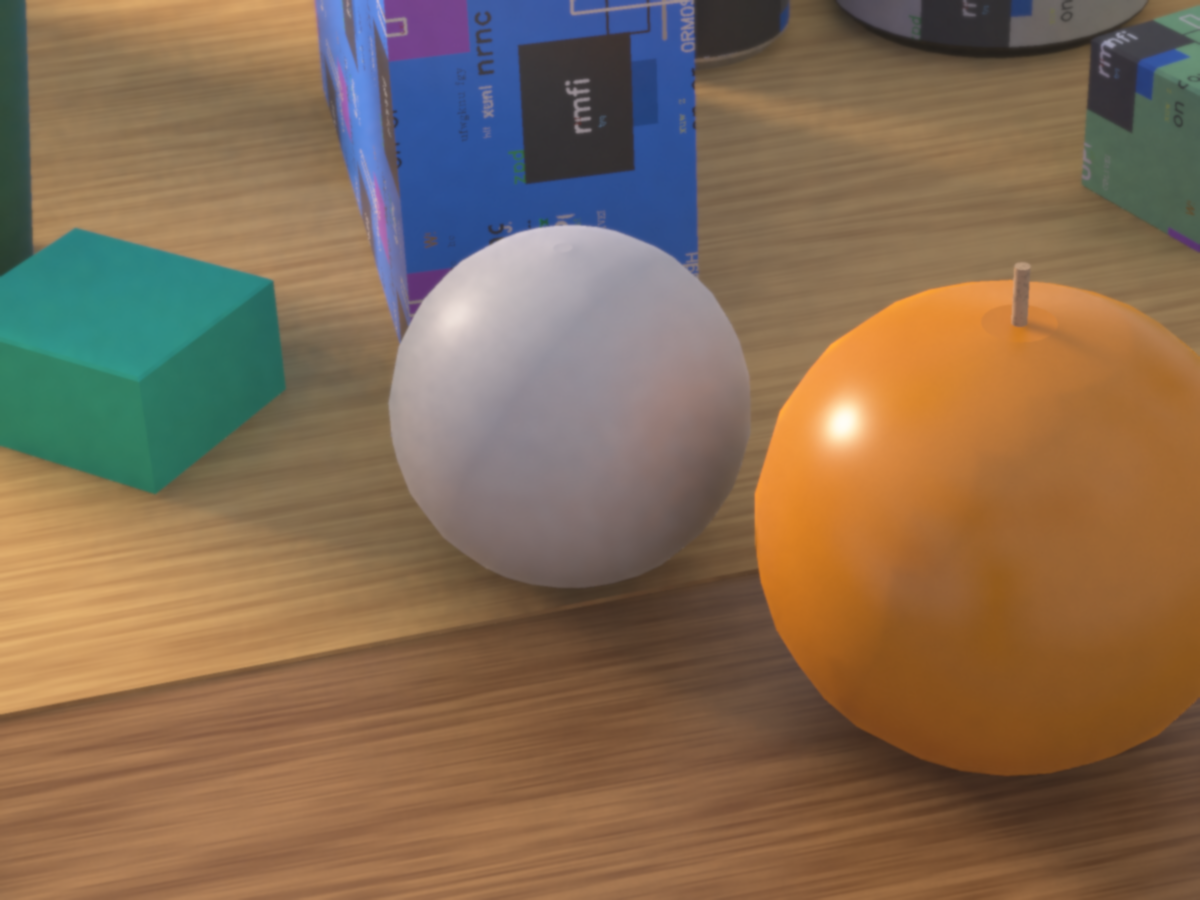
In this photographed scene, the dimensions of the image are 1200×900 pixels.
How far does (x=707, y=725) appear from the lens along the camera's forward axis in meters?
0.465

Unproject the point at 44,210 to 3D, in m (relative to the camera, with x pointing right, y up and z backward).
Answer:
(-0.131, 0.056, -0.634)

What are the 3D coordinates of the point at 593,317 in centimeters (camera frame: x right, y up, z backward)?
(-0.1, 2.3, -46.1)

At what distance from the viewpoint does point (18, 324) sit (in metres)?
0.534

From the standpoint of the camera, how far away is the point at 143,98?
2.246 feet

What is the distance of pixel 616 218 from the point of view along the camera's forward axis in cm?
54.2

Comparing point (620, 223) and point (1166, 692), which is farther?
point (620, 223)

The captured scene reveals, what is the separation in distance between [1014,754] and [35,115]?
35.4 cm

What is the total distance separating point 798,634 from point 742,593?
0.215 feet

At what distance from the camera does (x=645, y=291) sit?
0.467 meters

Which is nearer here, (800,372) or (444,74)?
(444,74)

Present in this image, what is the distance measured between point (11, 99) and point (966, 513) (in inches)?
10.00

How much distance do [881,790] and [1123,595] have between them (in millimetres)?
63

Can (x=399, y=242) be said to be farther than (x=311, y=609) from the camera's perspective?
Yes

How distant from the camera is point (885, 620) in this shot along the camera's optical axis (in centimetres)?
41.3

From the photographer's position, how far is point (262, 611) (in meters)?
0.496

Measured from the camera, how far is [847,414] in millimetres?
422
